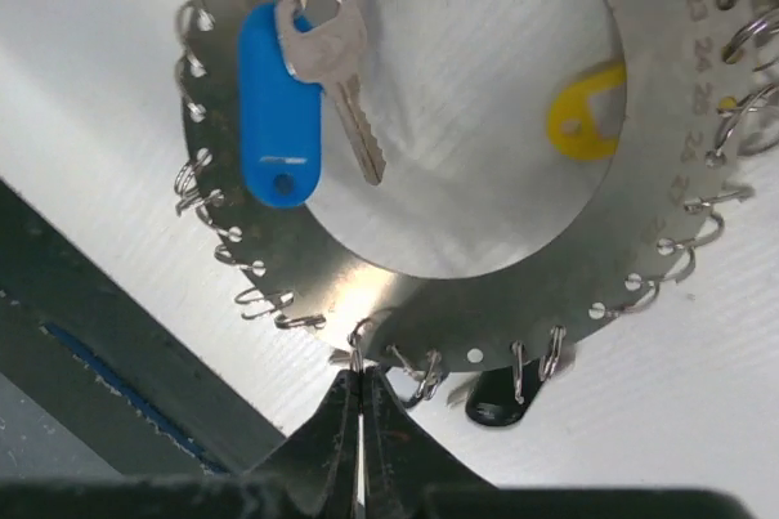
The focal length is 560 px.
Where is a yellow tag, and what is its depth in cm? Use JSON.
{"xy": [586, 110], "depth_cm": 14.9}
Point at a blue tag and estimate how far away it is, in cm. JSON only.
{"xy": [277, 116], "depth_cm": 13.3}
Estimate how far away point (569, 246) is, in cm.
14.8
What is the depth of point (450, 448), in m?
0.23
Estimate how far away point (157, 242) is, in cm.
22.7
